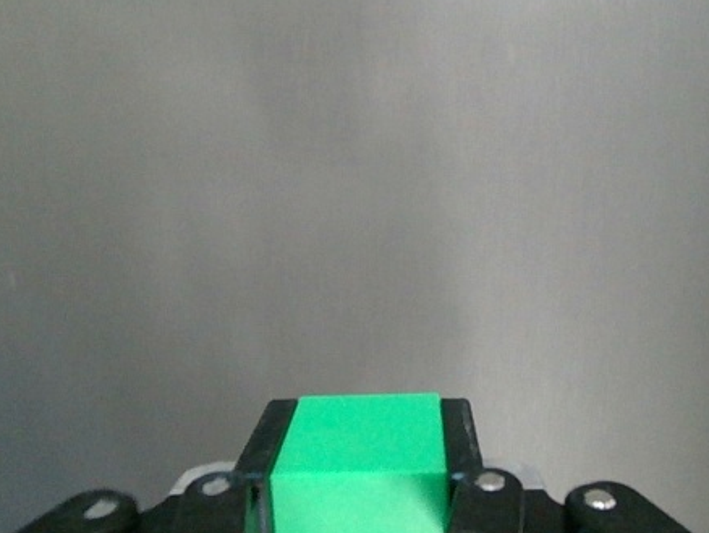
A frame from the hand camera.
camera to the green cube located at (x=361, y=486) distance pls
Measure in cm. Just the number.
12.7
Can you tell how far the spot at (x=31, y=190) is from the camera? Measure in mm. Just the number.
302
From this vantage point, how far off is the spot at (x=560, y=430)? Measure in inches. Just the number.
12.1
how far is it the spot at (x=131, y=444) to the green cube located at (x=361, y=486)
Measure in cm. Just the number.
24.6
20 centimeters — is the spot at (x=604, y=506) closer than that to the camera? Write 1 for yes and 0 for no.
1
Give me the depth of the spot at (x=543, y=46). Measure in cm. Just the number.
25.3
